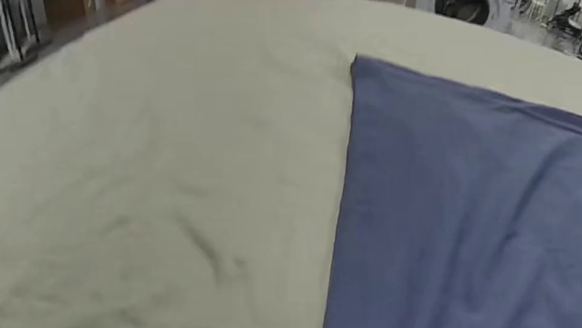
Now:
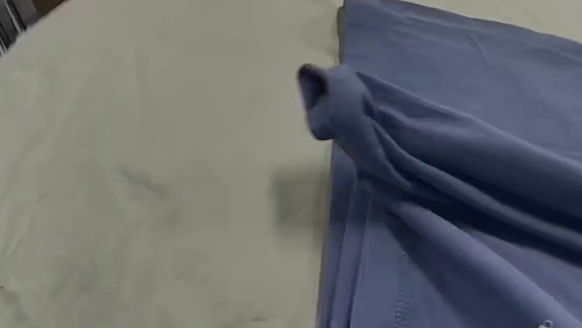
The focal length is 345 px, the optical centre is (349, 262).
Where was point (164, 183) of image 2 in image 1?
[278, 126]
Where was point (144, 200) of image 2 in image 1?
[267, 131]
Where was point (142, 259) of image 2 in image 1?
[272, 152]
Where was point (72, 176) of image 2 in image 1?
[209, 115]
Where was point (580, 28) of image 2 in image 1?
[514, 89]
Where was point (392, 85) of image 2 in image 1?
[393, 107]
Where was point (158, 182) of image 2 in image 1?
[274, 126]
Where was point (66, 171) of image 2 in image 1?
[202, 113]
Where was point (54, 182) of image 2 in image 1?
[194, 116]
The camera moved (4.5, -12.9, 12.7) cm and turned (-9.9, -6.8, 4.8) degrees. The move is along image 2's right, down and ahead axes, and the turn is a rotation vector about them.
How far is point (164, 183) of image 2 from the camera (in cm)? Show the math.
In image 1: (278, 126)
Lens distortion: too large to triangulate
Depth by eye ~ 14.6 cm
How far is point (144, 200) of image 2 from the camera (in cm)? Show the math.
In image 1: (267, 131)
Lens distortion: too large to triangulate
Depth by eye ~ 14.2 cm
